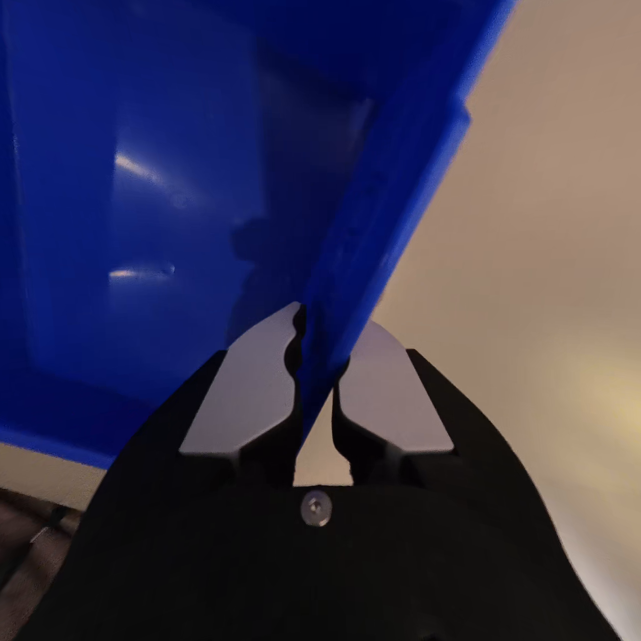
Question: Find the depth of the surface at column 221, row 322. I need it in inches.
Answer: 7.8 in.

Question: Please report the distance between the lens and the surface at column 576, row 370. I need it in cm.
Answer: 20.8 cm.

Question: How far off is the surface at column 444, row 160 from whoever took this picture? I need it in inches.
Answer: 2.8 in.

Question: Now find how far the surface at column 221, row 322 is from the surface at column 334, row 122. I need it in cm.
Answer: 14.6 cm.

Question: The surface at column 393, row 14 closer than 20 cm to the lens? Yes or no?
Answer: Yes.

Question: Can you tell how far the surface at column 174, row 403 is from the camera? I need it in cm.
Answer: 7.6 cm.

